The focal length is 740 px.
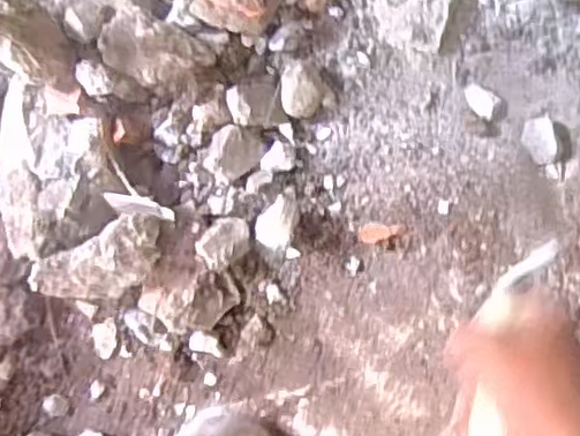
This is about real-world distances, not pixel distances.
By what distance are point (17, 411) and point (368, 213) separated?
1.140 feet

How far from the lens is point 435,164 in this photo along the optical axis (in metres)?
0.60

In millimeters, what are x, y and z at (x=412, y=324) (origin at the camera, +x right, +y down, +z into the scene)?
(102, 88, 609)

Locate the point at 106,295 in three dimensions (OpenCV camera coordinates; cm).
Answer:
(-14.9, 6.3, 62.9)

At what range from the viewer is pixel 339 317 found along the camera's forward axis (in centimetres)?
62.5

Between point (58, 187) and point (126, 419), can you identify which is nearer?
point (58, 187)

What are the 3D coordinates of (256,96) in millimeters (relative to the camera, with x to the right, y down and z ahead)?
(-27, -101, 617)

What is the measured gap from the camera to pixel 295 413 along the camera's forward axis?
63.7cm

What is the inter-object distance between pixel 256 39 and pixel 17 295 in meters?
0.29

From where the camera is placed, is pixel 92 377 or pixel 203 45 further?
pixel 92 377

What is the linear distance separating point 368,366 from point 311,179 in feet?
0.54

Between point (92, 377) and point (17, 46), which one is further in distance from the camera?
point (92, 377)

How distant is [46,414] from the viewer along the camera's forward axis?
669 mm

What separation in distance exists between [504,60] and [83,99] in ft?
1.11

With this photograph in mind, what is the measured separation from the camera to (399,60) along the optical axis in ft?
1.95

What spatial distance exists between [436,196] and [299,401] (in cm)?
20.9

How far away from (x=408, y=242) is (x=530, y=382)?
0.702ft

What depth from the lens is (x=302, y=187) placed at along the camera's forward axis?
24.49 inches

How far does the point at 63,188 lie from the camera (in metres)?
0.60

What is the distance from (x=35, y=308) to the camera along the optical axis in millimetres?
655

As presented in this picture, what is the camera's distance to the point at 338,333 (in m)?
0.63
